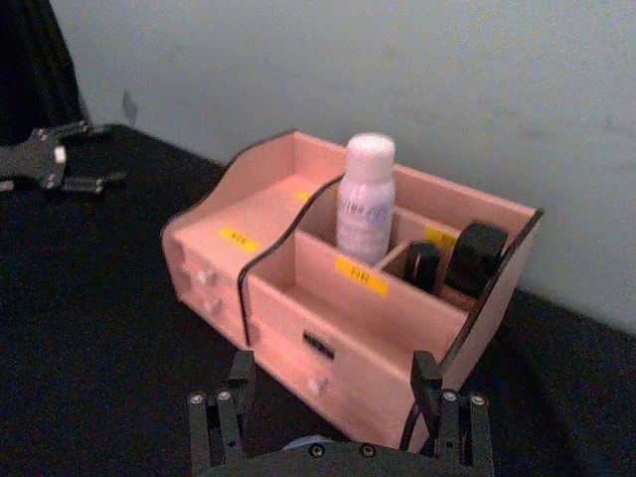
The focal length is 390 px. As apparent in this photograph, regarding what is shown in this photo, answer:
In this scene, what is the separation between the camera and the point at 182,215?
0.381 meters

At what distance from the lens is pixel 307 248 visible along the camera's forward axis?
13.37 inches

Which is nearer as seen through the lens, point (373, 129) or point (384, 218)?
point (384, 218)

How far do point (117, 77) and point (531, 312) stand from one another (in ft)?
2.807

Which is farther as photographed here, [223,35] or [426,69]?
[223,35]

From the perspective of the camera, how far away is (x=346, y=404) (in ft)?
1.006

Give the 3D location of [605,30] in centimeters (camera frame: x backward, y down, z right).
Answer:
(-30.5, -16.4, 22.7)

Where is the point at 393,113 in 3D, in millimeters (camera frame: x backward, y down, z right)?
(-453, -145, 90)

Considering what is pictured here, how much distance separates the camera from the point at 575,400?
0.321 m

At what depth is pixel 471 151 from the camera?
416mm

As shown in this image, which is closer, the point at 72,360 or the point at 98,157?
the point at 72,360

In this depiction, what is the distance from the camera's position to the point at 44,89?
34.27 inches

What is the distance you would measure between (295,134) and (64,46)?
751mm

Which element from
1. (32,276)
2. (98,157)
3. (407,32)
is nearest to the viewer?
(407,32)

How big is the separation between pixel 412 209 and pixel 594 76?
18.4cm

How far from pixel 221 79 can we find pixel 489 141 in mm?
417

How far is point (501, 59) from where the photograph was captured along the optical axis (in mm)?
358

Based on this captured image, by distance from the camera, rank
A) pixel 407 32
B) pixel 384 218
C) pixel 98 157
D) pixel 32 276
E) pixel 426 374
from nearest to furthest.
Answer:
pixel 426 374 → pixel 384 218 → pixel 407 32 → pixel 32 276 → pixel 98 157

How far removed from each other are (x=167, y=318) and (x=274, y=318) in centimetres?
14.6

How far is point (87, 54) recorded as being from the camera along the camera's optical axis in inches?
32.94

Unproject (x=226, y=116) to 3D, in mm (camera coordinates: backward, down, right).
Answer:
(-644, -201, -148)

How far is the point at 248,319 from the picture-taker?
0.342m

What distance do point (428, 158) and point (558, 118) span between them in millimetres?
135
